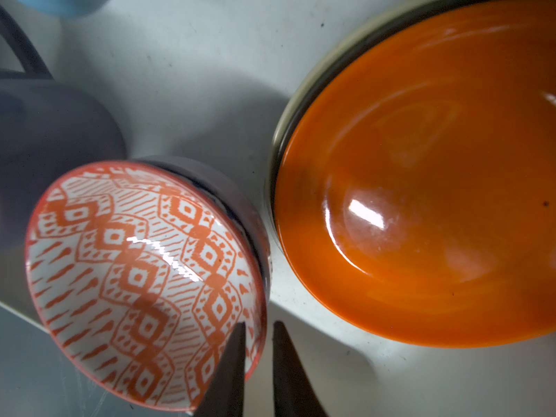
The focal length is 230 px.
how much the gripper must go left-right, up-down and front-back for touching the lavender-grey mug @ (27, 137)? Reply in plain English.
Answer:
Approximately 10.7 centimeters to the left, 6.4 centimeters up and 5.0 centimeters forward.
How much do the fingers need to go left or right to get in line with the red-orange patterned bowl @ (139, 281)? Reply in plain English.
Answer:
7.3 centimeters to the left.
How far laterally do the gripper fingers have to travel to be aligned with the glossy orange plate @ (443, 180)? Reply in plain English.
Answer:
8.7 centimeters to the right, approximately.
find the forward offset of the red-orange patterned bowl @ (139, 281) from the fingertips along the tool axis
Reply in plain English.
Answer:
The red-orange patterned bowl @ (139, 281) is 4.8 centimeters ahead.
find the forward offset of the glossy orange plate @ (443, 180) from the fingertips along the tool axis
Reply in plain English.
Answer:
3.9 centimeters in the pointing direction.
